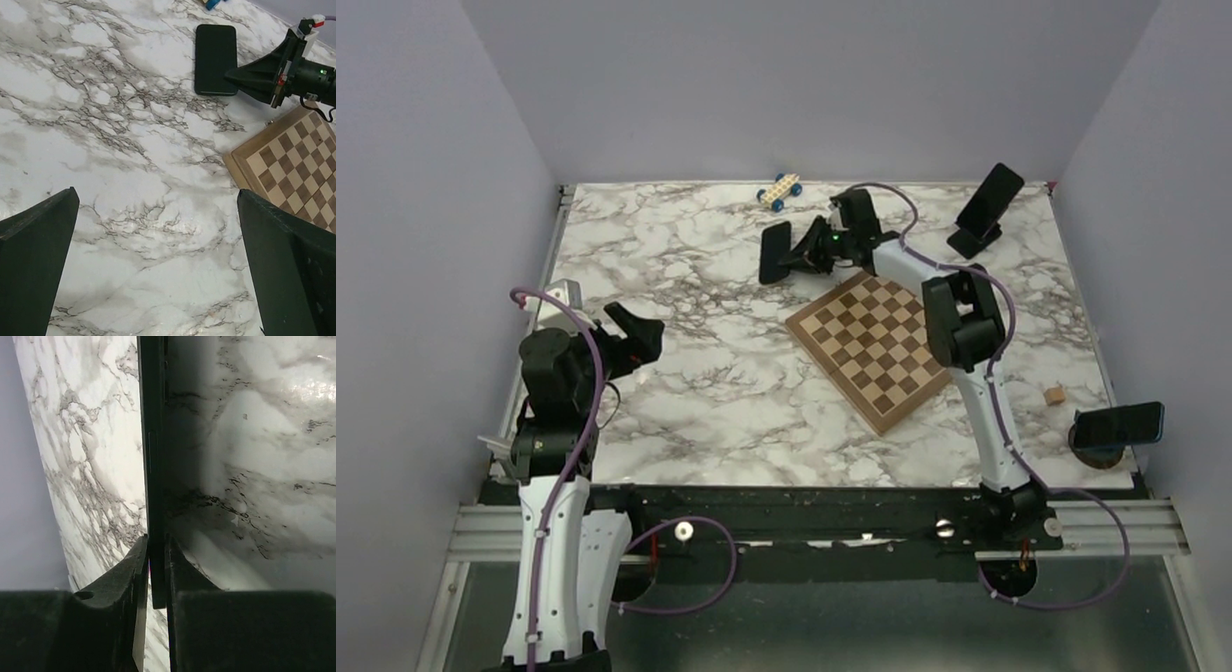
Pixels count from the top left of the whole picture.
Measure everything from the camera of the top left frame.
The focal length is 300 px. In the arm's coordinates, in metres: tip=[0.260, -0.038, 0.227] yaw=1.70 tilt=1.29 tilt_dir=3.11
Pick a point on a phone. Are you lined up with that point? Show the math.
Phone: at (215, 58)
Where the gripper would land if it went straight down: (69, 237)
Gap right in the picture ≈ 0.207 m
Gap up in the picture ≈ 0.313 m
Picture right, in the arm's axes = (cos(yaw), sin(yaw)) = (cos(1.70), sin(1.70)) = (-0.129, 0.992)
Picture up, in the arm's axes = (-sin(yaw), cos(yaw)) = (-0.992, -0.129)
Move = gap right × picture right + gap up × picture up = 0.207 × (-0.129, 0.992) + 0.313 × (-0.992, -0.129) = (-0.337, 0.165) m
New position = tip + move = (0.260, -0.038) + (-0.337, 0.165) = (-0.077, 0.127) m
Length of the move = √((-0.337)² + 0.165²) = 0.375 m
Lined up (within 0.02 m)? 0.375 ≥ 0.02, so no
